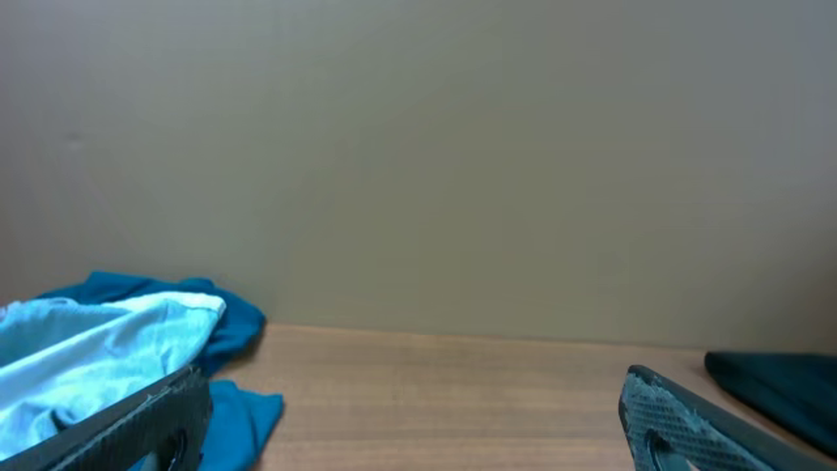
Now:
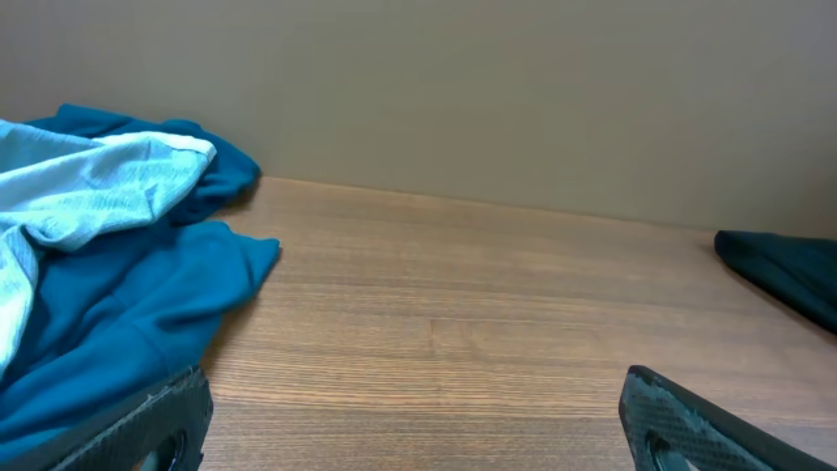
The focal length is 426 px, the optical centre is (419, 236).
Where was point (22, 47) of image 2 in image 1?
[66, 226]
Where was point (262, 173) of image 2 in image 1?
[267, 321]
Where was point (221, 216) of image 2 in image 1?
[228, 371]
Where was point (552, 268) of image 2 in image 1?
[547, 406]
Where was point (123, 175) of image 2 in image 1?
[141, 341]
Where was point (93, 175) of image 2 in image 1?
[115, 344]
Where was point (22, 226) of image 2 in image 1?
[53, 411]
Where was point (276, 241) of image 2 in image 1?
[280, 396]
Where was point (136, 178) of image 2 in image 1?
[153, 342]
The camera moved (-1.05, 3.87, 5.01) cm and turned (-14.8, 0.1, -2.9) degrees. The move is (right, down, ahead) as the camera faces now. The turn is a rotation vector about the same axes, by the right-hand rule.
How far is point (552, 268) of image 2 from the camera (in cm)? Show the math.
In image 1: (547, 406)
Lens distortion: small
Corrected for the turn = (547, 406) rotated by (14.8, -0.1, 2.9) degrees = (532, 294)
Disparity in y = 294 - 268 = 26 px
Pixels from centre = 294 - 236 = 58 px
Depth = (focal length × move down - pixels from centre × move ahead) / disparity = (426 × 3.87 - 58 × 5.01) / 26 = (1648.62 - 290.58) / 26 = 1358.04 / 26 = 52.2 cm
